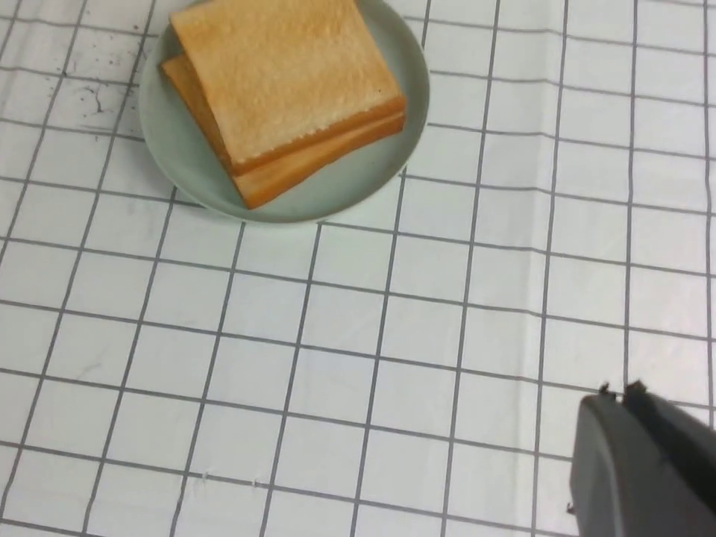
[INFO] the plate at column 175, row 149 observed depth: 43.7 cm
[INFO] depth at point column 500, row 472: 37.0 cm
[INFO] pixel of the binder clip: Can't see any binder clip
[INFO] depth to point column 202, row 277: 41.6 cm
